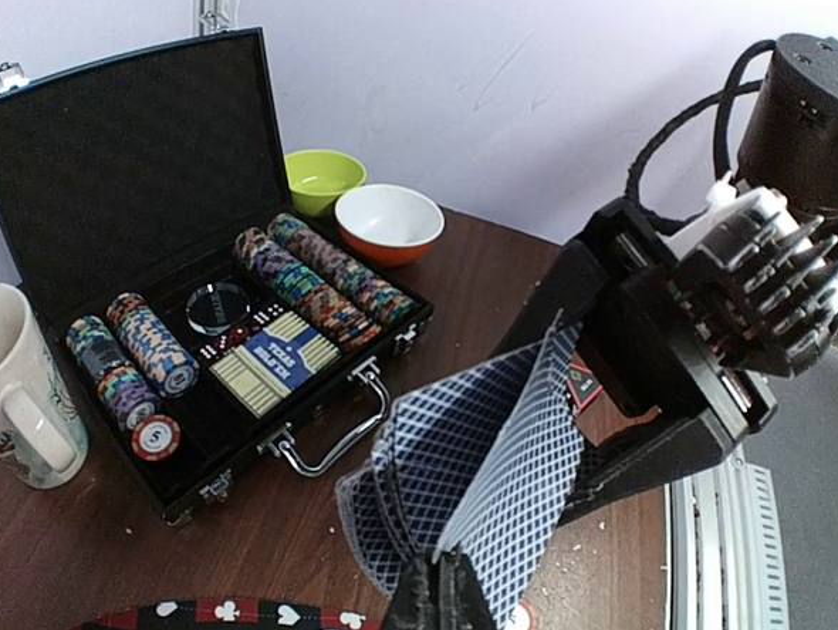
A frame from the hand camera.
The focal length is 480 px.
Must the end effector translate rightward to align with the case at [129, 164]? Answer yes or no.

no

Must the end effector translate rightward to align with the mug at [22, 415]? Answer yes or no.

no

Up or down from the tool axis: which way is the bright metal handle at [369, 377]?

down

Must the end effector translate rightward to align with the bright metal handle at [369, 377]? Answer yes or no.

no

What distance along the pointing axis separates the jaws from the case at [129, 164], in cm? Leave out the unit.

31

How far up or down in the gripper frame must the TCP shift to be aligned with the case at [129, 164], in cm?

7 up

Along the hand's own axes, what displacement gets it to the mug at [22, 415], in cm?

23 left, 4 down and 9 forward

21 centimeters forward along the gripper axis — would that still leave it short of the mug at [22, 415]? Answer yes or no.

no

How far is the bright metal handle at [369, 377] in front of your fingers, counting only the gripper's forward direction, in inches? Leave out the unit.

11

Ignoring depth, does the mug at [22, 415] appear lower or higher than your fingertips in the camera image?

higher

